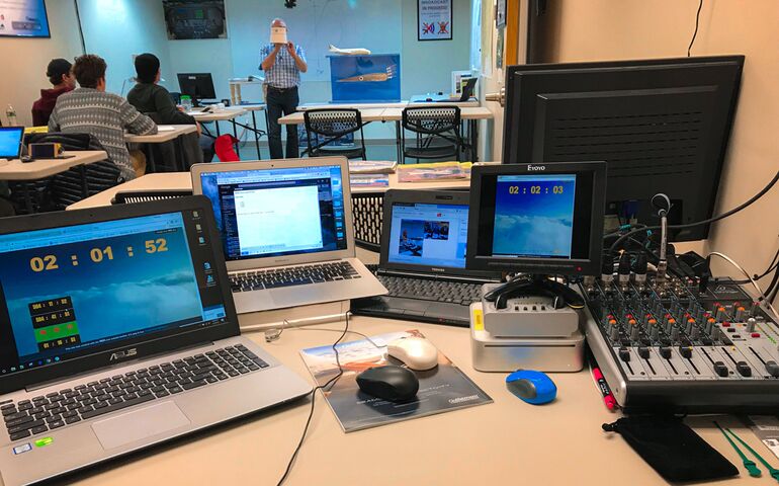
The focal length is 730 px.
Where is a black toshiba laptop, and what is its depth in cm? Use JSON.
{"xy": [425, 259], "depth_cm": 154.2}
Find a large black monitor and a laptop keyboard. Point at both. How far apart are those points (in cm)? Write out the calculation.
Large black monitor: at (630, 129), depth ≈ 137.8 cm
Laptop keyboard: at (292, 276), depth ≈ 148.4 cm
Gap in the image plane ≈ 71.0 cm
Depth gap = 148.4 - 137.8 = 10.6 cm
Total distance = √(gap in the image plane² + depth gap²) = √(71.0² + 10.6²) = 71.8 cm
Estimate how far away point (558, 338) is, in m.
1.177
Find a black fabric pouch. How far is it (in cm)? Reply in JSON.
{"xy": [672, 448], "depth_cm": 99.4}
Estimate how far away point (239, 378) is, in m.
1.157
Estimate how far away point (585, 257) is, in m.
1.181
